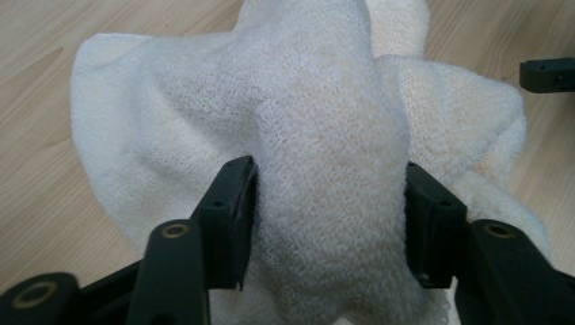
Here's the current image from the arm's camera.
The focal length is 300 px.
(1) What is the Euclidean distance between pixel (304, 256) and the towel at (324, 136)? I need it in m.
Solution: 0.034 meters
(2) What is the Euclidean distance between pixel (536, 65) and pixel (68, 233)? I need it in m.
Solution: 0.307 meters
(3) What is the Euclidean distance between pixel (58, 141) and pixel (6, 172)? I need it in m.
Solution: 0.035 meters
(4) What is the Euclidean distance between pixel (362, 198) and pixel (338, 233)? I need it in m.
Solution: 0.012 meters
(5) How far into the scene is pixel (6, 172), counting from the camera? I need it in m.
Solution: 0.187 meters
